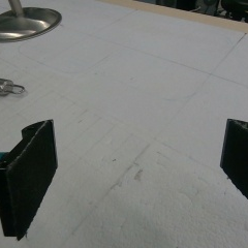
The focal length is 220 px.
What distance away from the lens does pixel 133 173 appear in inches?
7.06

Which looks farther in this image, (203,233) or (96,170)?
(96,170)

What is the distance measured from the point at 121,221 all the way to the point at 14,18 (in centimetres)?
40.5

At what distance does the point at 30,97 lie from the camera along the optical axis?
25.5 centimetres

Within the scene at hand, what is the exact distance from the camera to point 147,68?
0.931 ft

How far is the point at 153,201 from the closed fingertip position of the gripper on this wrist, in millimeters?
71

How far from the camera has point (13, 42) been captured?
0.357 metres

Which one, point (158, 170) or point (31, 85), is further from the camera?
point (31, 85)

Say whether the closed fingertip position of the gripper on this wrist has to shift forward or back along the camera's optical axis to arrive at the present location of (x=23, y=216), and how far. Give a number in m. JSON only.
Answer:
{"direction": "back", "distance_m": 0.043}

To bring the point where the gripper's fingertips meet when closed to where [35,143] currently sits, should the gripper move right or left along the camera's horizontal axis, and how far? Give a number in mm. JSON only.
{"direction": "left", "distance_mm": 36}

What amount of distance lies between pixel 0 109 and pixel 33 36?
0.179m

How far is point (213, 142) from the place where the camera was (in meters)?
0.197

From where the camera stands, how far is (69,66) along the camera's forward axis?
11.71 inches

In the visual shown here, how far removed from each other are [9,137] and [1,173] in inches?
6.68

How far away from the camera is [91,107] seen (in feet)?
0.781

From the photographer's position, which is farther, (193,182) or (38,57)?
(38,57)

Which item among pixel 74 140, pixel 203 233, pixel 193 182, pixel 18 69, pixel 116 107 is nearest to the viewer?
pixel 203 233

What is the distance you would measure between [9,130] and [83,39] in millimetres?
198

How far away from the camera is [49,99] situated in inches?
9.87

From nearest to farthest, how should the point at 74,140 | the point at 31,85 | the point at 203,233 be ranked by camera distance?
the point at 203,233, the point at 74,140, the point at 31,85

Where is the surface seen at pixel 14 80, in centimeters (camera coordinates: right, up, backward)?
(-14.0, 5.6, -28.1)

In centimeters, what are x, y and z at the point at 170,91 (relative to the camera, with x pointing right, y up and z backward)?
(5.0, 3.6, -25.0)

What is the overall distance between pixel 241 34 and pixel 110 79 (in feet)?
0.696

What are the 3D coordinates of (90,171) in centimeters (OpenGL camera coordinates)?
(-2.8, -3.9, -18.2)

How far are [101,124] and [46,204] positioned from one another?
8.9cm

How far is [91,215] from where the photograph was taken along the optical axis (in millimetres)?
157

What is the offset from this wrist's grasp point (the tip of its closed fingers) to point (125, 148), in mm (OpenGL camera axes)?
(-3, -13, -85)
